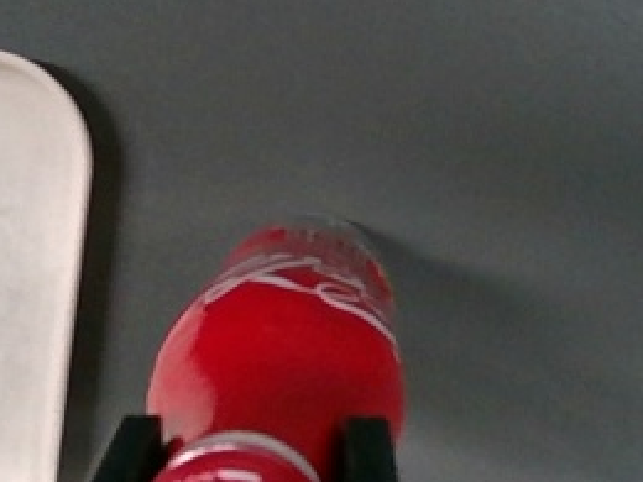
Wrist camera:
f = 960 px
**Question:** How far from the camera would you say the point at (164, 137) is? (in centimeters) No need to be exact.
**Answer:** 29 cm.

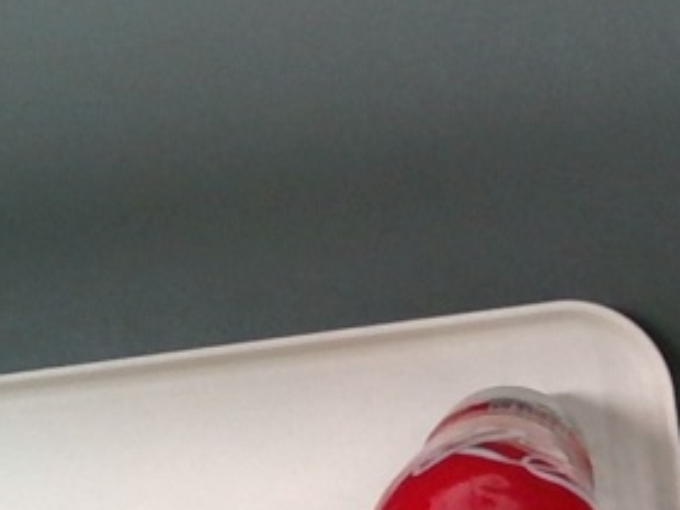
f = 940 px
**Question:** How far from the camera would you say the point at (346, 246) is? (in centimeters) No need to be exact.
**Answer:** 34 cm.

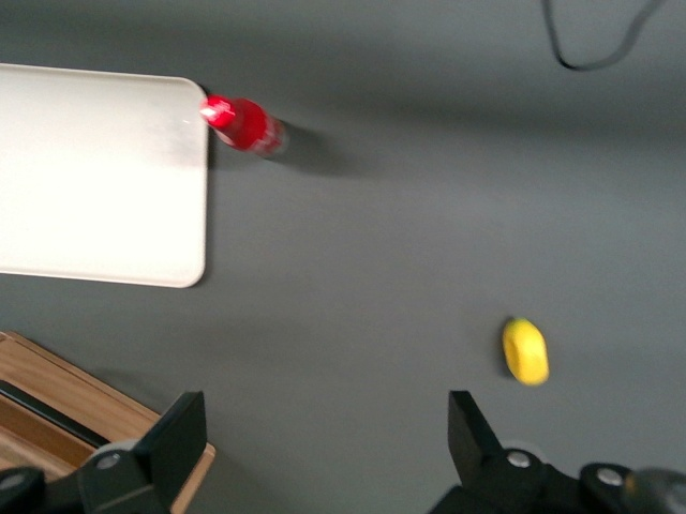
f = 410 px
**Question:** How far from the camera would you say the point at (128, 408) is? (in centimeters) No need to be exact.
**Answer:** 56 cm.

